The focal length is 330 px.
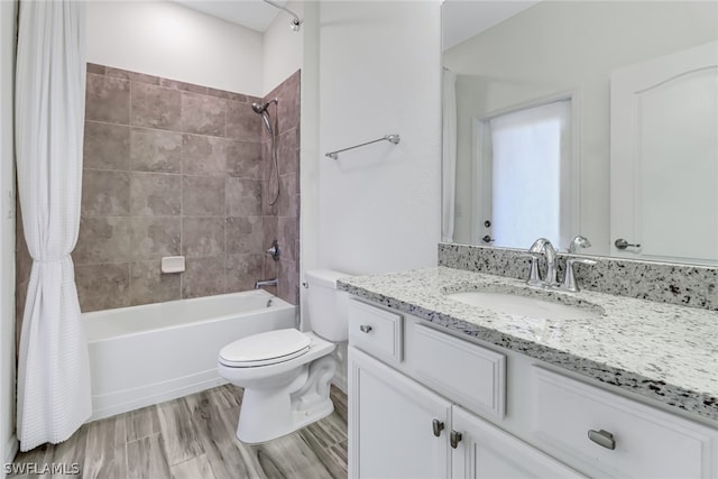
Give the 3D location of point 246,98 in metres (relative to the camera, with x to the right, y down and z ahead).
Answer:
(-0.98, -1.23, 2.88)

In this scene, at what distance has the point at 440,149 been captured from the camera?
4.71 ft

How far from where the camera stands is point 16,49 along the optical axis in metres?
1.54

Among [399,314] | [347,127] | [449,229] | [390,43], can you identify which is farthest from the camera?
[347,127]

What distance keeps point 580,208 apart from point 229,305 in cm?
256

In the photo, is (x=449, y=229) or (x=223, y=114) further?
(x=223, y=114)

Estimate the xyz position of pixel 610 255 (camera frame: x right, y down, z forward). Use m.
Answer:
(0.71, 0.04, 0.94)

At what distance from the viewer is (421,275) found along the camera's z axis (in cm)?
118

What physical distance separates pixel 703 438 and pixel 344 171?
1.85 m

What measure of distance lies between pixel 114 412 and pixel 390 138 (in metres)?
2.11

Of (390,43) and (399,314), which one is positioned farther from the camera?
(390,43)

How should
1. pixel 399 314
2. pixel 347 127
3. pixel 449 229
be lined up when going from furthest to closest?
1. pixel 347 127
2. pixel 449 229
3. pixel 399 314

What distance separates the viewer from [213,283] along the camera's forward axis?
2760mm

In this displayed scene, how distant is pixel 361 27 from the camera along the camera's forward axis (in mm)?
1867

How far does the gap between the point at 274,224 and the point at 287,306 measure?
2.37ft

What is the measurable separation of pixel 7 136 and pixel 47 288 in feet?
2.27

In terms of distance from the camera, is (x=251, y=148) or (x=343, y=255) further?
(x=251, y=148)

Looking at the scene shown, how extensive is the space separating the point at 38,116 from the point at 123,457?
1605mm

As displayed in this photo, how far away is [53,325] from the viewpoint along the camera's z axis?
5.08 ft

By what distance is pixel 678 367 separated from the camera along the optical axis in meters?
0.47

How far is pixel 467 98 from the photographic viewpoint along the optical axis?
4.35 feet

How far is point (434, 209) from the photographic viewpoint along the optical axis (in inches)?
57.7

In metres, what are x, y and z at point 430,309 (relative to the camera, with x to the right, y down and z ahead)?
(0.16, 0.16, 0.77)
